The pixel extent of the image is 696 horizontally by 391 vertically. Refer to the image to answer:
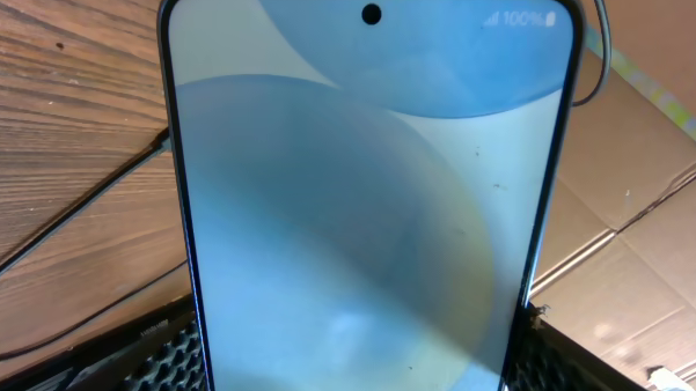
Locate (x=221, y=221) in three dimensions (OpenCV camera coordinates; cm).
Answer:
(-2.7, 0.6, 8.0)

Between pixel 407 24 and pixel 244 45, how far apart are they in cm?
2.9

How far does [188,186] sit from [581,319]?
96.6cm

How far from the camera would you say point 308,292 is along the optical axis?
8.6 cm

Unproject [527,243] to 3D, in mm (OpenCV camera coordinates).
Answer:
(38, 10, 81)

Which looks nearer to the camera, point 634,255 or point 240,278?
point 240,278

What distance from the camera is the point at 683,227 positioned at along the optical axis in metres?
0.75

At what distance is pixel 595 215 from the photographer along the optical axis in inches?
31.17

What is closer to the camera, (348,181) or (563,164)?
(348,181)

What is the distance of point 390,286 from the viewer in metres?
0.09

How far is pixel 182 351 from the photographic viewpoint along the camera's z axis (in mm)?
77

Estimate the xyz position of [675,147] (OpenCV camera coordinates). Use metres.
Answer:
(0.638, -0.094, 0.736)

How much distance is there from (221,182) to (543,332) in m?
0.08

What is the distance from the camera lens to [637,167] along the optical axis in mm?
760

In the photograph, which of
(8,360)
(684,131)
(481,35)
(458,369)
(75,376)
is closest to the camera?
(481,35)

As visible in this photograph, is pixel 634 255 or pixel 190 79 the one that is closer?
pixel 190 79

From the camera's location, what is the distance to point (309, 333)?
89mm

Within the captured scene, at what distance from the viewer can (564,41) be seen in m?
0.07

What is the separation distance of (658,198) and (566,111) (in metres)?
0.90

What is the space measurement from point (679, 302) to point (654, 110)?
1.284ft

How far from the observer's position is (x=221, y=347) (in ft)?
0.30

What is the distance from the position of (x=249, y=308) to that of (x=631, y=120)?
90.7cm

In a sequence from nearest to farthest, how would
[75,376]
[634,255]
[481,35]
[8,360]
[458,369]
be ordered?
[481,35], [458,369], [8,360], [75,376], [634,255]
